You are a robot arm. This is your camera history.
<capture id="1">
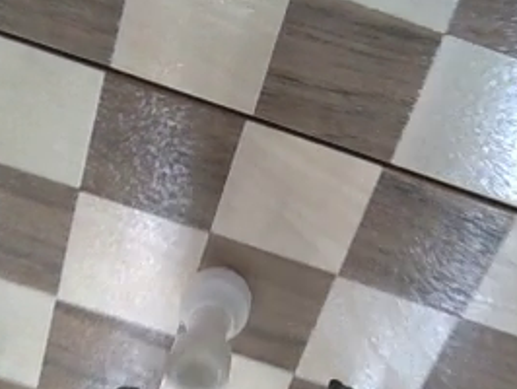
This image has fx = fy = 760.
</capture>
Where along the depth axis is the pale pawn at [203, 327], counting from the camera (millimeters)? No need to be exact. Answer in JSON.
{"answer_mm": 166}
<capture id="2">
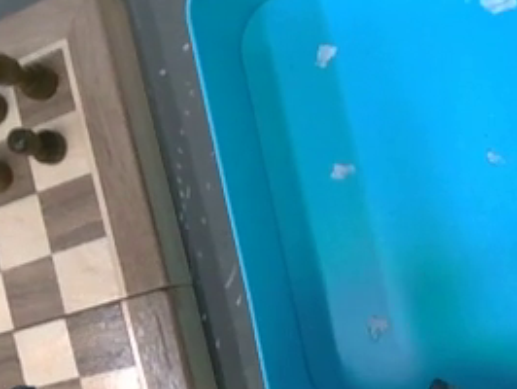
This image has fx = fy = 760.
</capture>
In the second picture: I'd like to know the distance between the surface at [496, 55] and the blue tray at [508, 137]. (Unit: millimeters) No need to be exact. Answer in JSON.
{"answer_mm": 32}
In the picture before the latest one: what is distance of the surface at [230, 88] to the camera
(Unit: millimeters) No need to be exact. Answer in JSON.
{"answer_mm": 160}
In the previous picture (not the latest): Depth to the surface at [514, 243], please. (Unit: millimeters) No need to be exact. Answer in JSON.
{"answer_mm": 167}
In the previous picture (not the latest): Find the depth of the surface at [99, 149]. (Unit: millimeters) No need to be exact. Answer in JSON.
{"answer_mm": 168}
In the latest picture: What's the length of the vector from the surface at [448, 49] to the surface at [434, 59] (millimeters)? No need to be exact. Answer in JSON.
{"answer_mm": 6}
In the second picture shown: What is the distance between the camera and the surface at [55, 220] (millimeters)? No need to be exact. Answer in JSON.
{"answer_mm": 351}
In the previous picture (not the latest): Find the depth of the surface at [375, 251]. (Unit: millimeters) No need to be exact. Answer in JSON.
{"answer_mm": 171}
